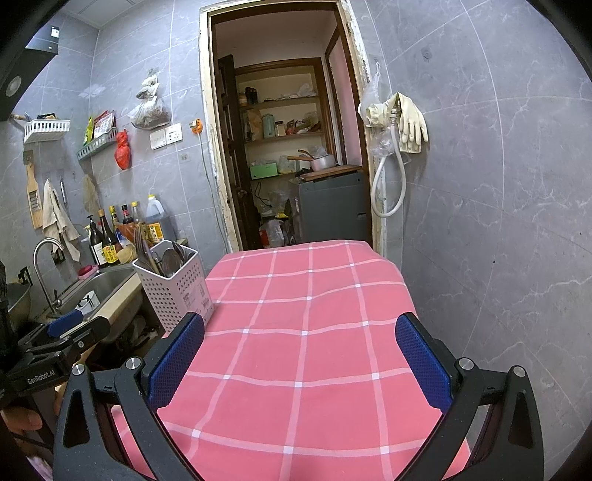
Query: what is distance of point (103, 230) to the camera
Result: 76.7 centimeters.
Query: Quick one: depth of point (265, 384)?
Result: 26.6 centimeters.
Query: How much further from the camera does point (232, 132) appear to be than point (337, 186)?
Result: 21.9 centimeters.
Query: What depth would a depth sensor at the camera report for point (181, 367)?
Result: 7.8 centimeters.
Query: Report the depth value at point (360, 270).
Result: 51.1 centimeters.
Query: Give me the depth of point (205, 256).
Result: 105.8 centimeters.
